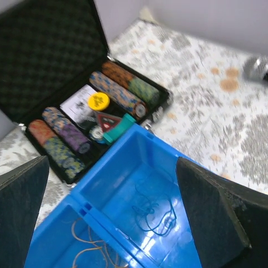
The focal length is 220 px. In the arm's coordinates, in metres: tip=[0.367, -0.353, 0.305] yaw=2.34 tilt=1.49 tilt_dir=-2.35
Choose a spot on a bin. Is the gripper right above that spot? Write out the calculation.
Bin: pixel (124, 146)
Spot straight below the gripper: (142, 238)
Offset right in the image ≈ -0.013 m
Offset up in the image ≈ 0.118 m
Image right, in the arm's axes = (cos(yaw), sin(yaw)) = (cos(2.34), sin(2.34)) = (-0.696, 0.718)
Image up, in the arm's axes = (-sin(yaw), cos(yaw)) = (-0.718, -0.696)
Move = offset right · image right + offset up · image up = -0.013 · (-0.696, 0.718) + 0.118 · (-0.718, -0.696) = (-0.076, -0.091) m
Target = tip + move = (0.367, -0.353) + (-0.076, -0.091) = (0.291, -0.444) m
Distance to move = √((-0.076)² + (-0.091)²) = 0.119 m
Lined up (within 0.02 m)? 0.119 ≥ 0.02, so no
